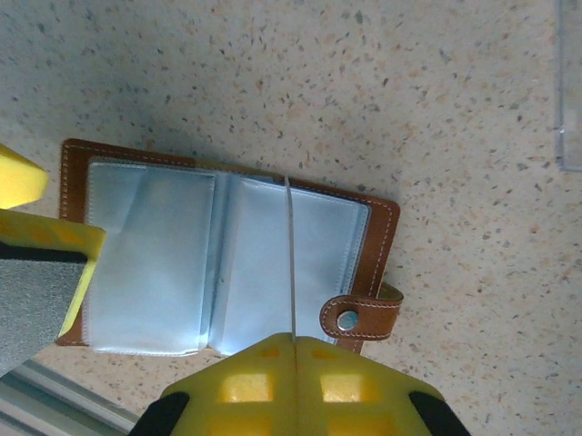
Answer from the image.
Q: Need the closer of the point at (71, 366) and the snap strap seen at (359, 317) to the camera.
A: The snap strap seen at (359, 317).
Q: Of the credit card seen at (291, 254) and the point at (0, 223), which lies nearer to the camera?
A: The point at (0, 223).
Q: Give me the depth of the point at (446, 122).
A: 15.8cm.
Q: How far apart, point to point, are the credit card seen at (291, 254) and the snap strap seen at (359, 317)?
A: 4.3cm.
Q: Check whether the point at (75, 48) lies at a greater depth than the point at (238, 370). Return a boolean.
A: True
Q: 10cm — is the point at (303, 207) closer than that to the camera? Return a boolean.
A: False
